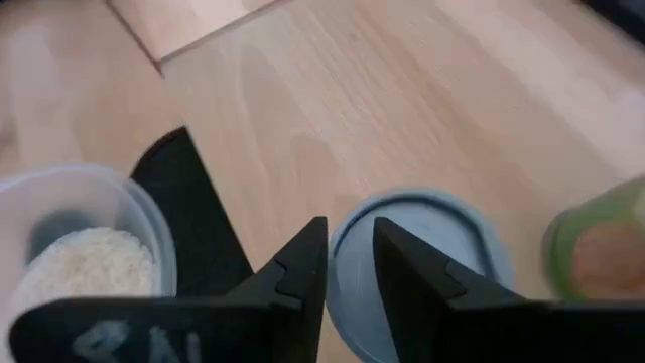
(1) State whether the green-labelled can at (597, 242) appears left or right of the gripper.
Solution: Right
